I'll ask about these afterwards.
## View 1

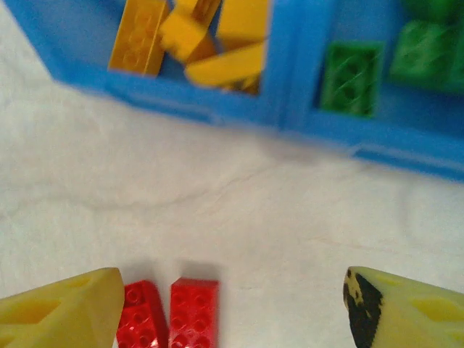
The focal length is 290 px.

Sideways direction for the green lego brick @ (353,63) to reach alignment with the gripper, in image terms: left.
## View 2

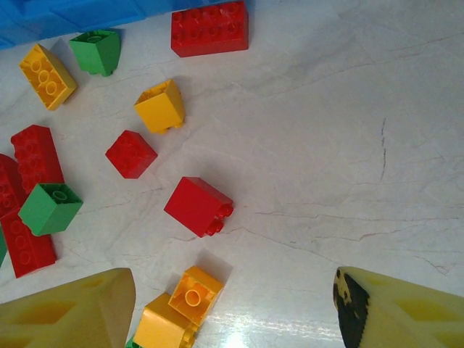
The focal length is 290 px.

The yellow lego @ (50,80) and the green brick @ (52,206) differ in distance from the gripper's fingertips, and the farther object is the yellow lego.
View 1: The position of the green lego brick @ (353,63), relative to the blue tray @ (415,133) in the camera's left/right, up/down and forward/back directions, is 1 centimetre left, 5 centimetres up and 4 centimetres forward.
